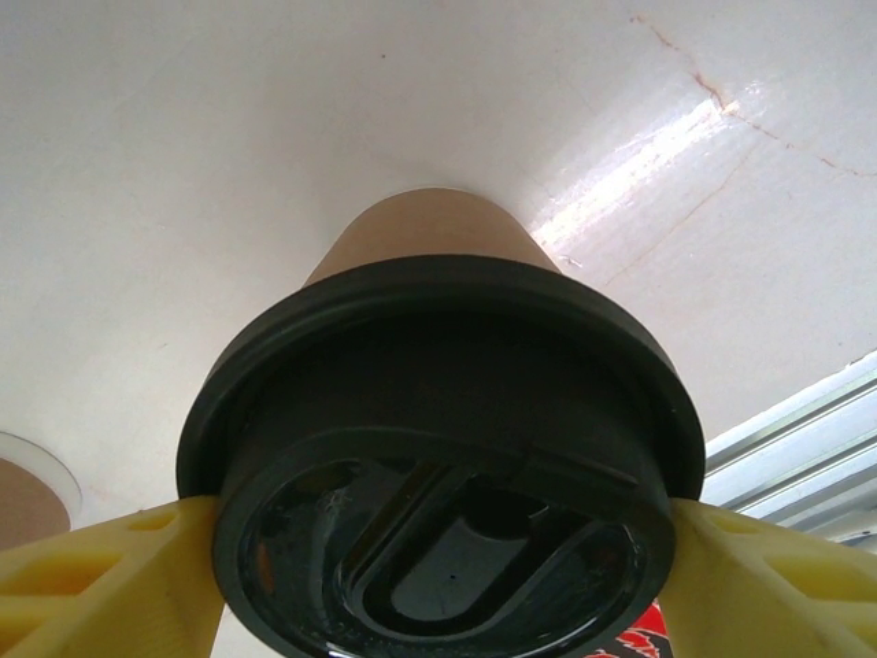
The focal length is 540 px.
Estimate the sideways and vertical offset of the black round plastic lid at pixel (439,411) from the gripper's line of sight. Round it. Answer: left: 0 centimetres, up: 3 centimetres
